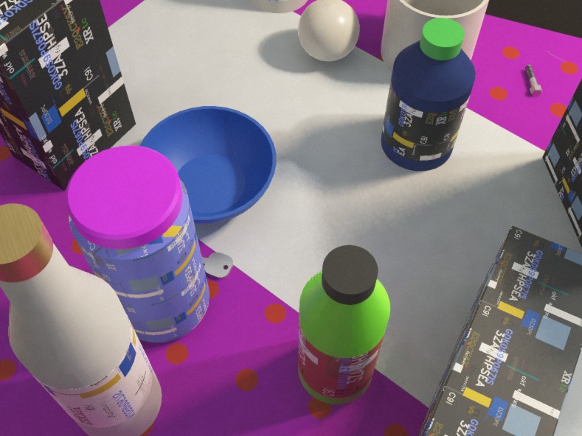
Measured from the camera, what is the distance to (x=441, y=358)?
1.682 feet

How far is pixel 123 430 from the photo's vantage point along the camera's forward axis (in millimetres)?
461

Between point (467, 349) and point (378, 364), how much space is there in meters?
0.11

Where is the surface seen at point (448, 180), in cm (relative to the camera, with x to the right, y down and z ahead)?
(13.3, -3.1, 59.6)

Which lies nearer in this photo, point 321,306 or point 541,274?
point 321,306

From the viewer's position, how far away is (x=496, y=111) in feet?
2.09

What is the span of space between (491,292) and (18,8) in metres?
0.36

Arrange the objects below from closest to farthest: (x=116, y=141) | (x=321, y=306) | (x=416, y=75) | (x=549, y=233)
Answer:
(x=321, y=306)
(x=416, y=75)
(x=549, y=233)
(x=116, y=141)

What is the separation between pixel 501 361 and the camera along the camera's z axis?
0.41m

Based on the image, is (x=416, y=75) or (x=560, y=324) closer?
(x=560, y=324)

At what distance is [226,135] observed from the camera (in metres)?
0.60

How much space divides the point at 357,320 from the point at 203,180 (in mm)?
243

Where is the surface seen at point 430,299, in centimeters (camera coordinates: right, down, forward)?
(10.6, 6.2, 53.8)

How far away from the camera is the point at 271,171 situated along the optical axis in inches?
21.90

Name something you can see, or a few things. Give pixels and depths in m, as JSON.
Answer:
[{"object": "key", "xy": [217, 265], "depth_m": 0.549}, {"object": "bottle", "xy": [428, 97], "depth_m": 0.525}, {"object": "jar", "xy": [140, 238], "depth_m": 0.397}, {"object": "ball", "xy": [328, 29], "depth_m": 0.623}]

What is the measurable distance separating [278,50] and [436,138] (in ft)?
0.64

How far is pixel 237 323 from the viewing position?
52.8 centimetres

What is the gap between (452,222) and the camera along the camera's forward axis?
57.4 cm
